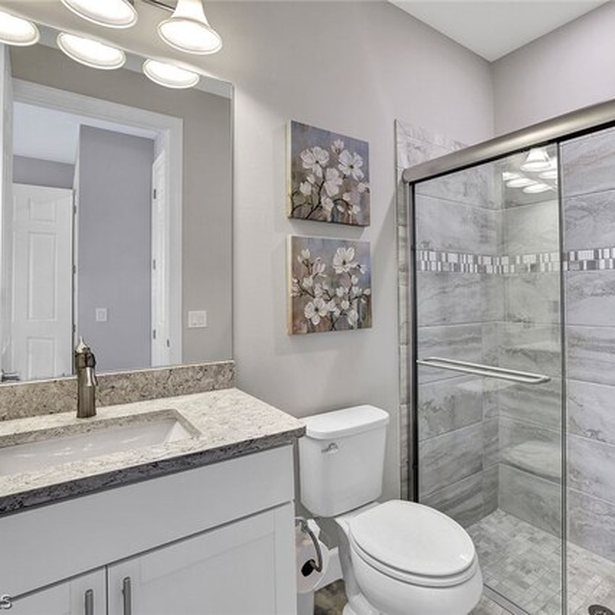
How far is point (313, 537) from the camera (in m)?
1.385
